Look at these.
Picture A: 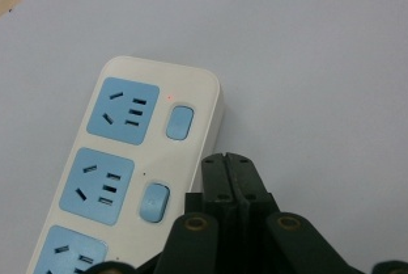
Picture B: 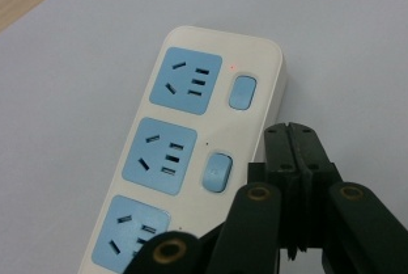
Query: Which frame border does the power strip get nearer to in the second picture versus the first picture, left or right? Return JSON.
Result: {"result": "right"}
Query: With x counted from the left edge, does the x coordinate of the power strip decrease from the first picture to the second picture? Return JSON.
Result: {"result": "no"}
